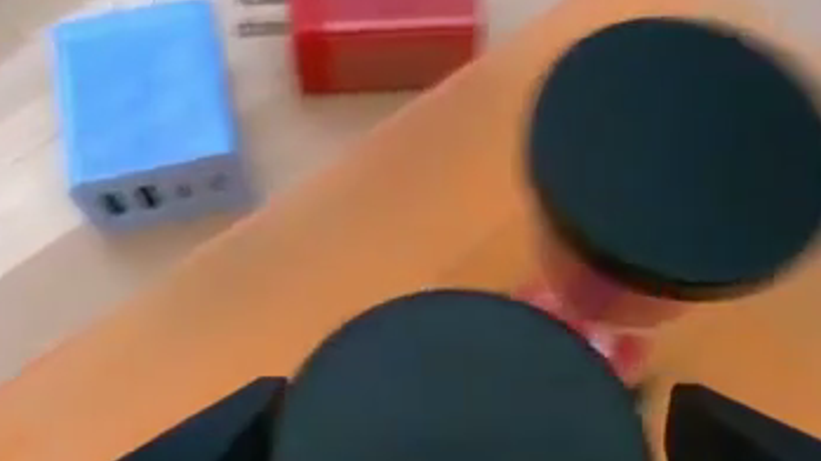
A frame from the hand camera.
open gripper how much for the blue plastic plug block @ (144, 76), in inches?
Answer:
To grasp the blue plastic plug block @ (144, 76), the gripper must open about 1.7in.
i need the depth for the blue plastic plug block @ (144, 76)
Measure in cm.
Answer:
Measured from the camera, the blue plastic plug block @ (144, 76) is 20.5cm away.
